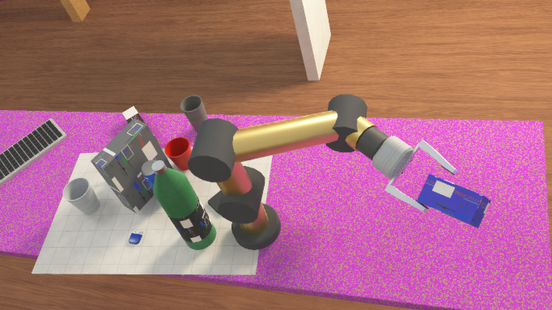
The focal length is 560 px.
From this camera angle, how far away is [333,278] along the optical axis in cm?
134.0

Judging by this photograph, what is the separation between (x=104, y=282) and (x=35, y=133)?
2.649 feet

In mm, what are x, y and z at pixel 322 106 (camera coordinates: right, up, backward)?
(230, 240, -2783)

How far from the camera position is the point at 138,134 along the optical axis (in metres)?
1.492

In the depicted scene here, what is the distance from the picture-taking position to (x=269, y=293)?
86.63 inches

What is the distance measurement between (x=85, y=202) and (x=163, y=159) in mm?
255

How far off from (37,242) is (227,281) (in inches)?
24.25

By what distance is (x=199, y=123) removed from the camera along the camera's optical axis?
1708mm

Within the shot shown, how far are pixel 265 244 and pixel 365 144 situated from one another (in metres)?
0.365

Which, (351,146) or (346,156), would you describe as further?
(346,156)

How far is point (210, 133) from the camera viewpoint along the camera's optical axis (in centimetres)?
119.7

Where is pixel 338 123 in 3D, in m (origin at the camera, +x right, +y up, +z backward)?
(0.145, 0.073, -1.307)

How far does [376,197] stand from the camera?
4.785 ft

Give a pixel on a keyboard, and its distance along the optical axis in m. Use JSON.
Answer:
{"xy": [21, 155], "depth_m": 1.844}

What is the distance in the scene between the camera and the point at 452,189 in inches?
45.66

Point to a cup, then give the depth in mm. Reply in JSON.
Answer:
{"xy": [77, 190], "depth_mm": 1630}

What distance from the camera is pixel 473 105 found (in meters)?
2.580

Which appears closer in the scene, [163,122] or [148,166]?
[148,166]

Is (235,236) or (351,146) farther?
(235,236)

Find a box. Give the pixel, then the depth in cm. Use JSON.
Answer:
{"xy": [129, 163], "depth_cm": 150.3}
